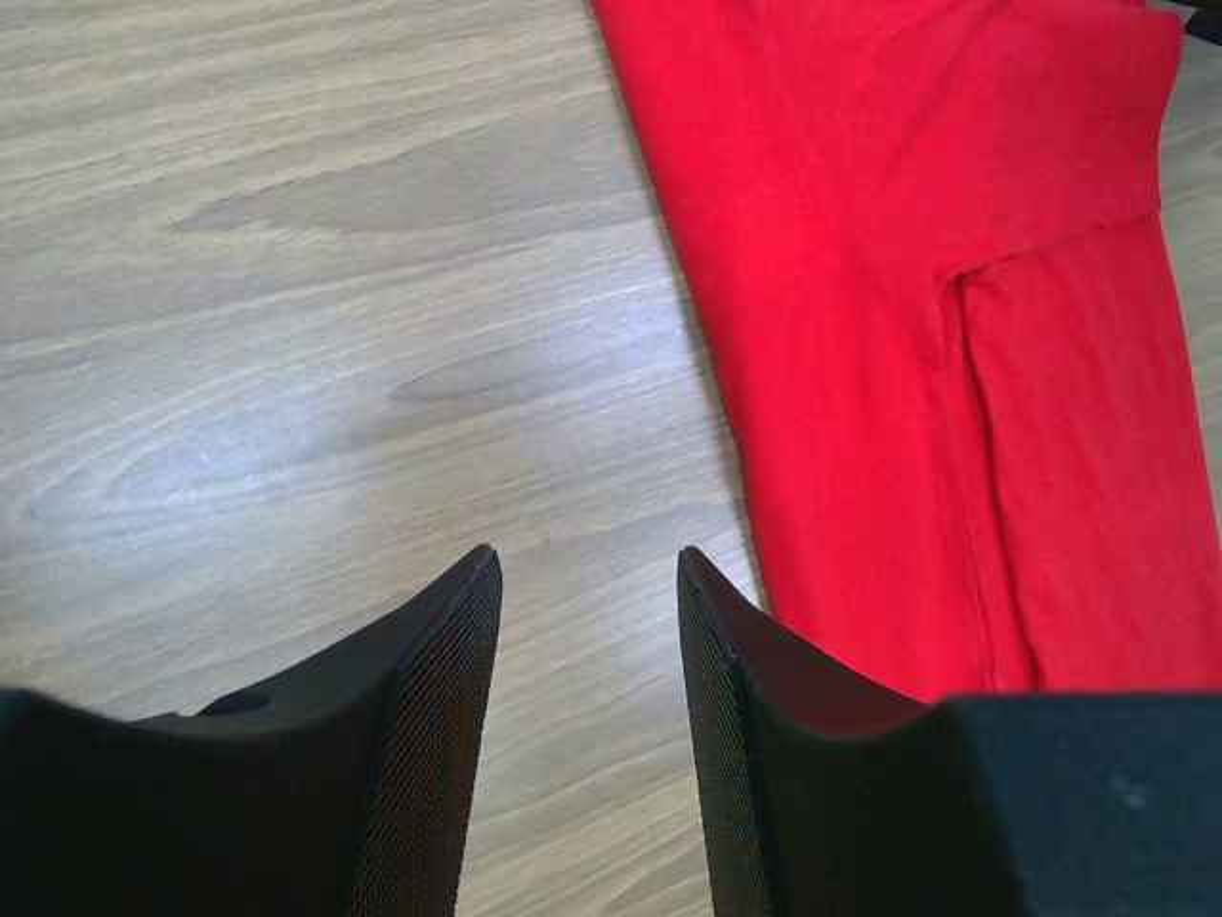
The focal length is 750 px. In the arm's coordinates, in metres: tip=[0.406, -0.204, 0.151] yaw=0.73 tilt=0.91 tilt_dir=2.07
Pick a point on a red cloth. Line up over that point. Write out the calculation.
Red cloth: at (909, 190)
Going straight down, the gripper lands at: (498, 520)
Offset right in the picture: about 0.167 m
Offset up in the picture: about 0.135 m
Picture right, in the arm's axes = (cos(yaw), sin(yaw)) = (cos(0.73), sin(0.73)) = (0.745, 0.667)
Picture up, in the arm's axes = (-sin(yaw), cos(yaw)) = (-0.667, 0.745)
Move = offset right * picture right + offset up * picture up = 0.167 * (0.745, 0.667) + 0.135 * (-0.667, 0.745) = (0.034, 0.212) m
Target = tip + move = (0.406, -0.204) + (0.034, 0.212) = (0.440, 0.008) m
Distance to move = sqrt(0.034^2 + 0.212^2) = 0.215 m
Lined up to begin with (within 0.02 m)? 0.215 >= 0.02, so no
